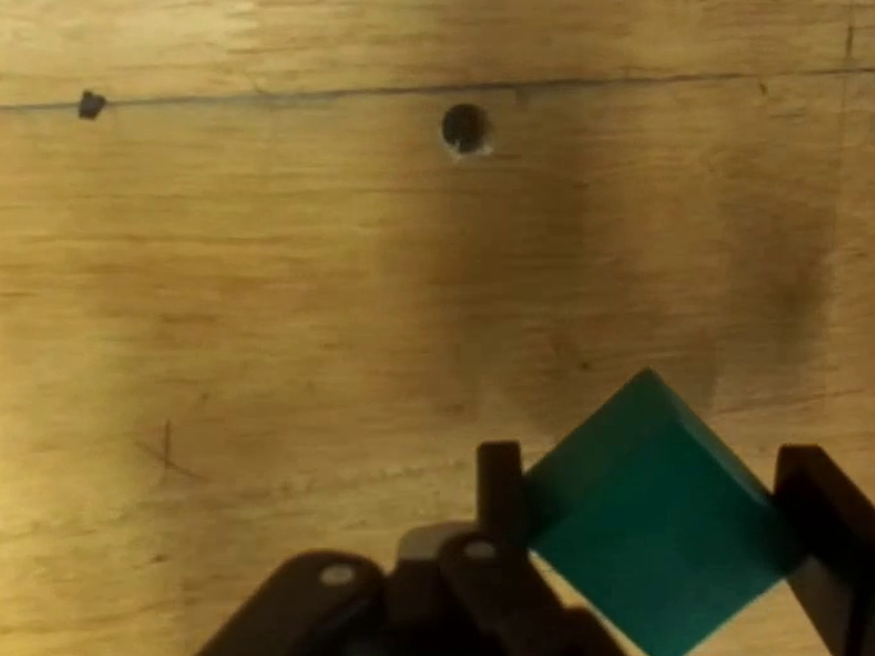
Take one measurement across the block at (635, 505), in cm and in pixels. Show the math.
Real size ≈ 3.9 cm
Edge pixels: (569, 434), (737, 613)
Size in pixels = √((737 - 569)² + (613 - 434)²) = 245 px
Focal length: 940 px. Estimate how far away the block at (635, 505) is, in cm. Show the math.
Distance from the camera = focal length · real size / size in pixels = 940 · 3.9 / 245 = 15.0 cm
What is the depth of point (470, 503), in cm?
20.3
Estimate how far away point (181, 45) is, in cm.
16.6
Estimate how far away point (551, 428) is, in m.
0.201
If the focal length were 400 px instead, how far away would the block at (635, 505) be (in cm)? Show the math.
Distance from the camera = focal length · real size / size in pixels = 400 · 3.9 / 245 = 6.4 cm
